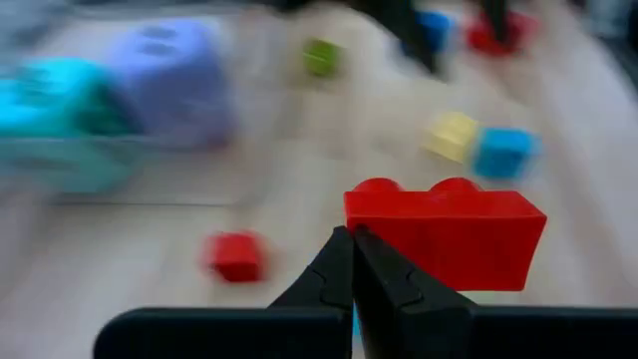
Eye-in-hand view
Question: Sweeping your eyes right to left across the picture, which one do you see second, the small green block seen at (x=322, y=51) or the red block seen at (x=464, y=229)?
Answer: The small green block

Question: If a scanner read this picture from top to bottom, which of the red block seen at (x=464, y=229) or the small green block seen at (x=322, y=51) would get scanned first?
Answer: The small green block

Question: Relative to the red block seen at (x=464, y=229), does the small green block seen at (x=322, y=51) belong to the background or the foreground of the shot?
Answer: The background

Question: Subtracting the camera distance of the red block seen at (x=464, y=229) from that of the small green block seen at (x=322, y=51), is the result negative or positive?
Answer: Positive

